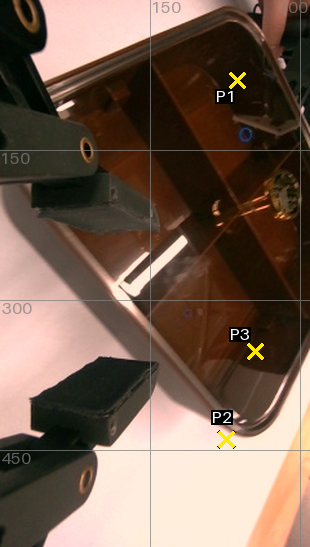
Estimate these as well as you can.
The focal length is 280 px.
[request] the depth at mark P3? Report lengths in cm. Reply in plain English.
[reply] Around 25.7 cm.
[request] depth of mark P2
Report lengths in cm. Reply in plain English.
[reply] It's about 26.1 cm away.
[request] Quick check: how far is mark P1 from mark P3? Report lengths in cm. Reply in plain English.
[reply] Roughly 25.9 cm in a straight line.
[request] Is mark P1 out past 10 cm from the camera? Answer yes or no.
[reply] yes
